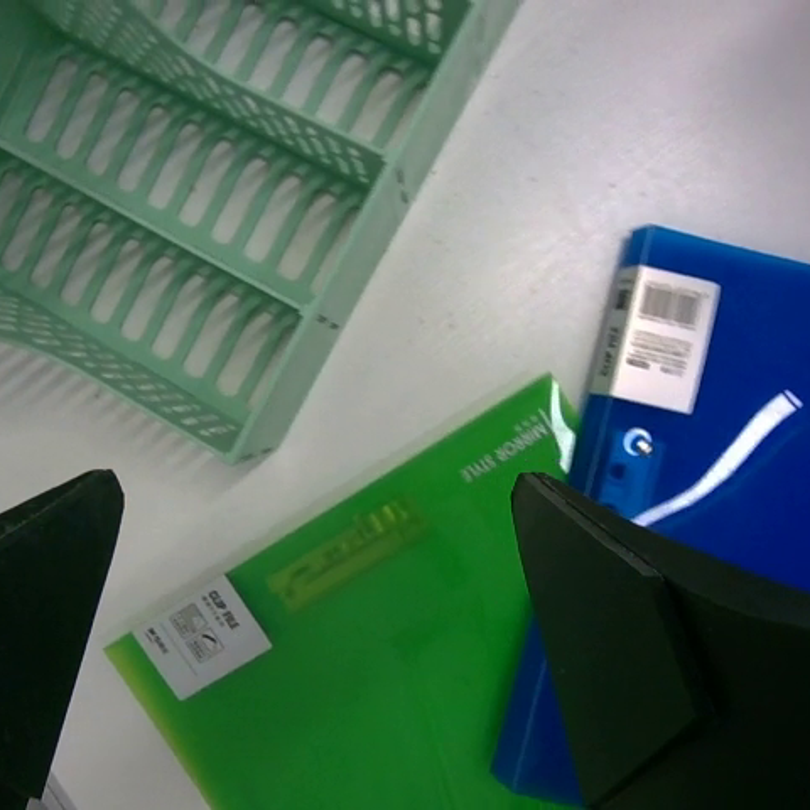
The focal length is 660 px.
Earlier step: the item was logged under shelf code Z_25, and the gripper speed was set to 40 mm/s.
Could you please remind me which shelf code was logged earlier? Shelf code Z_25
whats the distance to the green folder located at x=370, y=658 from the gripper fingers
No need to be exact. 27 centimeters.
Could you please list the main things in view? Two folders, a slotted basket, gripper fingers
Looking down the gripper's axis, how far ahead of the tips is the blue folder located at x=758, y=422? No need to be exact. 13 centimeters.
Please say whether the blue folder located at x=758, y=422 lies to the right of the robot's hand. Yes.
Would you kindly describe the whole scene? A green clip file and a blue clip file lie on a pale surface, with the blue one on the right. A light green plastic basket with slotted compartments sits at the upper left. Two dark gripper fingers reach in from the lower left and lower right.
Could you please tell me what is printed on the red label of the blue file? The label on the blue file is actually white, and it has a barcode and the words "CLIP FILE" on it.
